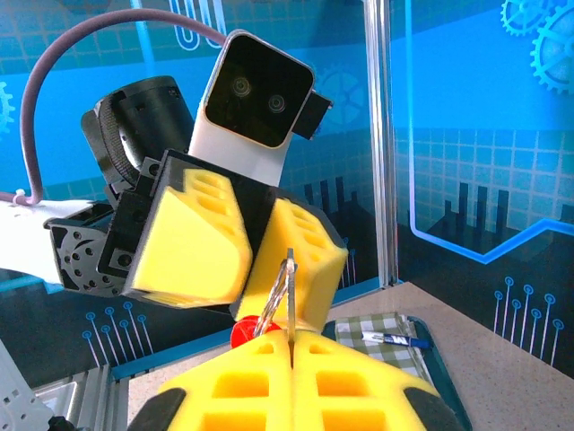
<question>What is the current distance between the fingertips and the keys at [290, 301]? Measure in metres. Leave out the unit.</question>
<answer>0.016</answer>
